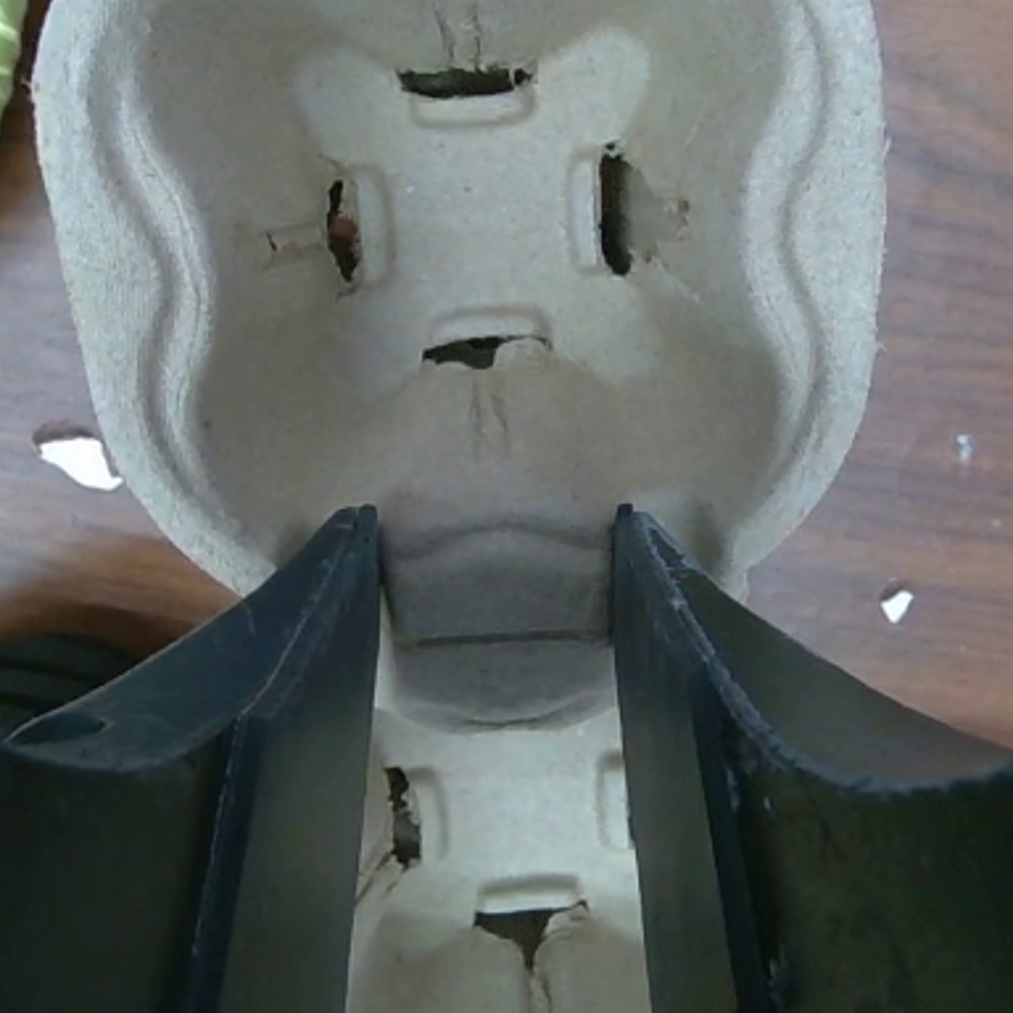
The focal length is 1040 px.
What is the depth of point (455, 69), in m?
0.156
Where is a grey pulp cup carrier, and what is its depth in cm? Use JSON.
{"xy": [460, 143], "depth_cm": 16.2}
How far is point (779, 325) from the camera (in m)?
0.136
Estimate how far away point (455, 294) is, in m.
0.166
